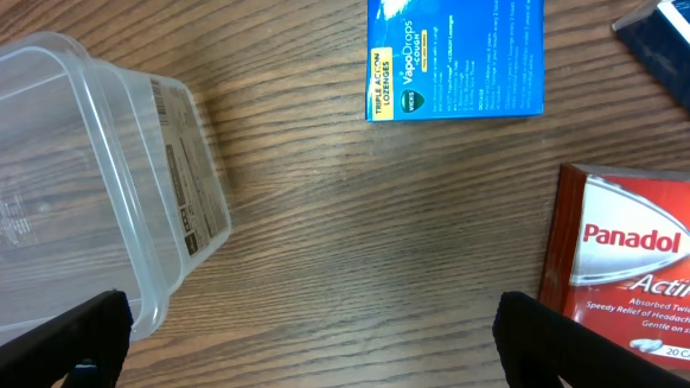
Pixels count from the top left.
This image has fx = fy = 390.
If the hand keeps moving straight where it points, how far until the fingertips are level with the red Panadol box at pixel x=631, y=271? The red Panadol box at pixel x=631, y=271 is 6.9 cm ahead.
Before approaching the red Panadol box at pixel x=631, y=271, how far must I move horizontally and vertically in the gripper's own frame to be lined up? The sideways and vertical offset from the gripper's axis to the red Panadol box at pixel x=631, y=271 is 14.7 cm right and 4.2 cm down.
